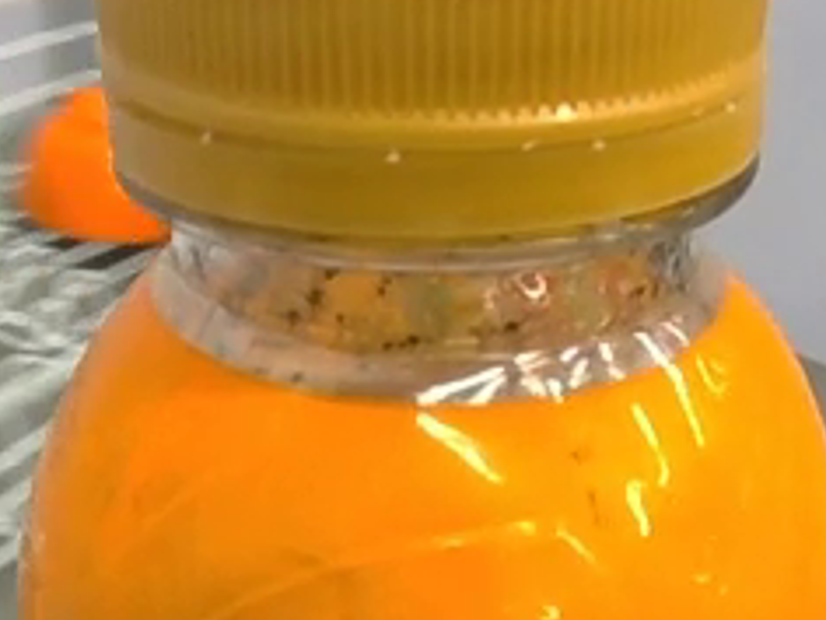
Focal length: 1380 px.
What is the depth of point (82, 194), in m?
0.755
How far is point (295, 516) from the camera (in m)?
0.079
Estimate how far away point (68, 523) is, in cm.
8.8
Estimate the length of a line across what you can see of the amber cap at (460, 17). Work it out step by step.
Actual size: about 3.7 cm
Edge pixels: (99, 17), (764, 17)
Apparent size = 764 - 99 = 665 px
